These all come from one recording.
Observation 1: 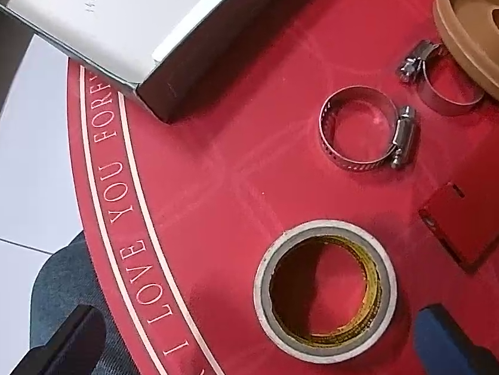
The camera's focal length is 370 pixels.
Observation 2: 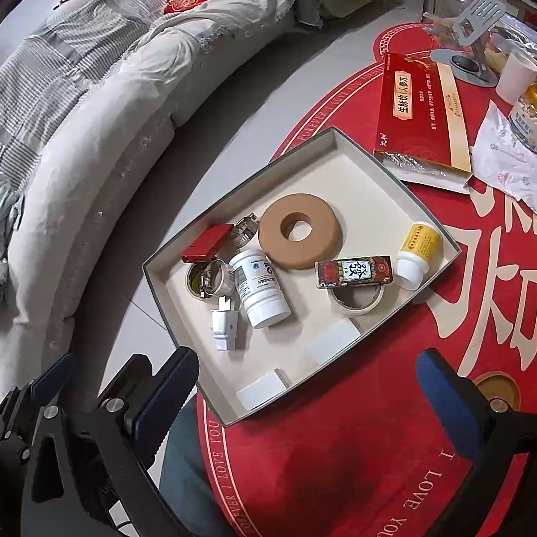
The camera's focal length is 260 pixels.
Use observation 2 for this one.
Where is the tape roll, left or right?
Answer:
right
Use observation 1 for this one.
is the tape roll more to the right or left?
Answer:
right
